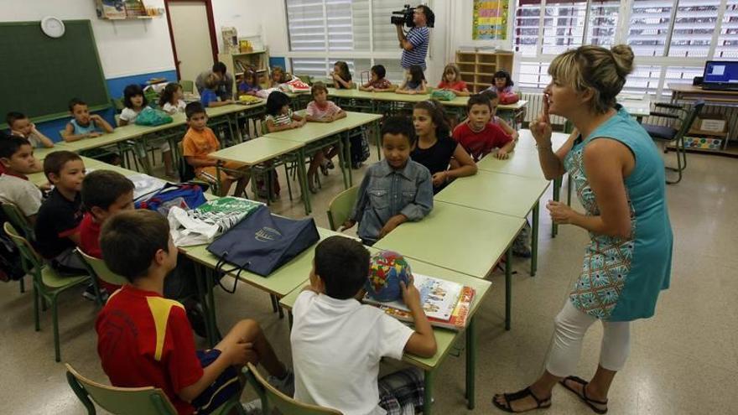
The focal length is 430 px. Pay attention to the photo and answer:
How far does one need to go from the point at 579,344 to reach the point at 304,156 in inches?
116

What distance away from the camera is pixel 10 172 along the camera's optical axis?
308 cm

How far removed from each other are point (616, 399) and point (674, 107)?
444 cm

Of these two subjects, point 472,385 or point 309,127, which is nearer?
point 472,385

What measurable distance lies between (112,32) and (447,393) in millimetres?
7344

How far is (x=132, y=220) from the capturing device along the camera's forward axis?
141 cm

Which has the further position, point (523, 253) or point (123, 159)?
point (123, 159)

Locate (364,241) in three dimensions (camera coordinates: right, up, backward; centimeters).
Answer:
(-3, -19, -246)

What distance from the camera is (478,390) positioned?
2.12 metres

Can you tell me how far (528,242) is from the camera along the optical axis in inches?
130

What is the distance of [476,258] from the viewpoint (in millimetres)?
1901

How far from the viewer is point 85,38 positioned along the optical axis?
6.41 metres

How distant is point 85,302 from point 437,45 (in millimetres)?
6332

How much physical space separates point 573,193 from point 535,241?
1720 millimetres

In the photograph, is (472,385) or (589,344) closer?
(472,385)

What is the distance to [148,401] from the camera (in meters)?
1.27

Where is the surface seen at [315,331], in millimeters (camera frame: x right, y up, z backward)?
(-157, -366, -1280)

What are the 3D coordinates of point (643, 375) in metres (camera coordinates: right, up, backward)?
(1.38, -0.84, -2.19)

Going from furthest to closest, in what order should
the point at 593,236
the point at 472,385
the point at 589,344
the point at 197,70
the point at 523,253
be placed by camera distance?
the point at 197,70 > the point at 523,253 > the point at 589,344 > the point at 472,385 > the point at 593,236

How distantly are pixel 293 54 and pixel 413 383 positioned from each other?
874cm

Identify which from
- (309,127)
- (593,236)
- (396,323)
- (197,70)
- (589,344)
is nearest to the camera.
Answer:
(396,323)

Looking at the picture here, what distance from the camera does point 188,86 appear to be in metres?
7.40

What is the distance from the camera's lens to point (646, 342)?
2412 millimetres
